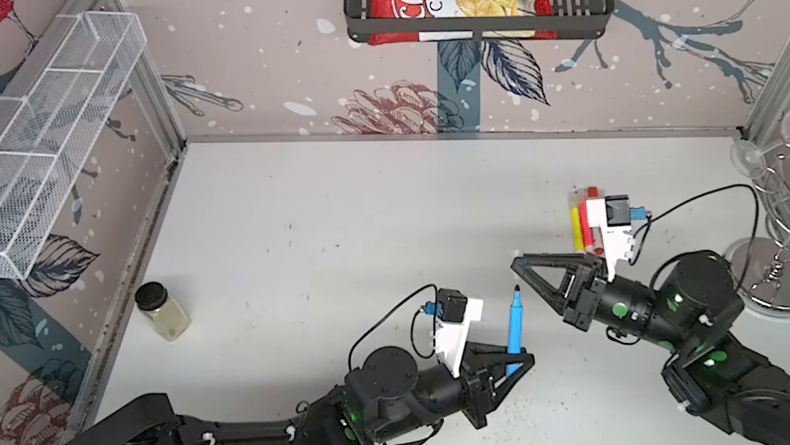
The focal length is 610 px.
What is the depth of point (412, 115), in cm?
124.8
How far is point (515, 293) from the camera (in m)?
0.712
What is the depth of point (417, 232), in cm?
109.0
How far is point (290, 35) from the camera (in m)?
1.095
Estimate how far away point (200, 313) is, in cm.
98.2
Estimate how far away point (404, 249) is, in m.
1.065
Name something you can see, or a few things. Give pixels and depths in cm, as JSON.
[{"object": "small glass spice jar", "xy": [169, 317], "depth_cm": 91.8}]
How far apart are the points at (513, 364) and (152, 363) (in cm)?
57.7
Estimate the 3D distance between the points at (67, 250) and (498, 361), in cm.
69.3
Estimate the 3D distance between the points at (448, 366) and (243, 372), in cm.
39.9
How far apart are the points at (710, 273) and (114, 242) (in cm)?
101.4
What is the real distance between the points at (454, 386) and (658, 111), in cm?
80.2
